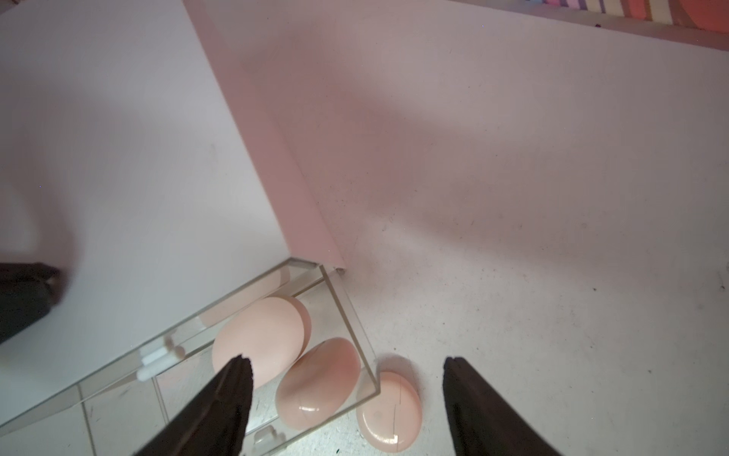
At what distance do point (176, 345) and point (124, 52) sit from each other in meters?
0.130

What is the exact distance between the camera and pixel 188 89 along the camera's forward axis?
114 mm

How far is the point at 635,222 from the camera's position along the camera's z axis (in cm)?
21.0

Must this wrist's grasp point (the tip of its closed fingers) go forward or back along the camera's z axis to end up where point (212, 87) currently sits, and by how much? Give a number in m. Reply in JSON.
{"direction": "forward", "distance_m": 0.018}

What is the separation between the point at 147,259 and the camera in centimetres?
9.9

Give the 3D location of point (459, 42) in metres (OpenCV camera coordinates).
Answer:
(0.106, -0.172, 0.254)

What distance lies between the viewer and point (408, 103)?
24.6 centimetres

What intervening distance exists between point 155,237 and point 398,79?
0.240 meters

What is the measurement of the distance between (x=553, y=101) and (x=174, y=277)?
0.314m

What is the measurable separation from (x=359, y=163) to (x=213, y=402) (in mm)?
202

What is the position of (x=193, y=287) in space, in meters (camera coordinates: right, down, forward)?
(-0.059, 0.021, 0.094)

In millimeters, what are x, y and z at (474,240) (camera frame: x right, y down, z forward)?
(103, 10, 219)

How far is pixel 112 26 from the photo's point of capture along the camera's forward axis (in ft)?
0.409

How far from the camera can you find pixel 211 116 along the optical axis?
0.110 m

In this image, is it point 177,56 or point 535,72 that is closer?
point 177,56

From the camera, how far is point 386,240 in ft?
0.740

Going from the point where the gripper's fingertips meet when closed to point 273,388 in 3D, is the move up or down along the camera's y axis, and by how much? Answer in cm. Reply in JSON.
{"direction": "down", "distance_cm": 7.6}

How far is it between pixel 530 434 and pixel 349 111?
0.247 meters

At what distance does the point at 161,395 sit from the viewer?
0.737 ft

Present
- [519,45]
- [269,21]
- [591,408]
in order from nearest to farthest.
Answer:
[591,408], [519,45], [269,21]

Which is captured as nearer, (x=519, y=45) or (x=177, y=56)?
(x=177, y=56)

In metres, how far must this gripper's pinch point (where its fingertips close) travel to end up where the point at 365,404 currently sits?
0.138

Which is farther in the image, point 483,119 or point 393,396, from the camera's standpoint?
point 483,119

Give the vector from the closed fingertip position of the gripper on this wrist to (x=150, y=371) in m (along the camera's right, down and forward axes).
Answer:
(-0.085, 0.005, 0.011)

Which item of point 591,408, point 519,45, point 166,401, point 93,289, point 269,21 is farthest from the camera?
point 269,21

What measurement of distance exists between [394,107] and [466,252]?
0.143 meters

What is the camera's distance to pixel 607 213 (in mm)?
213
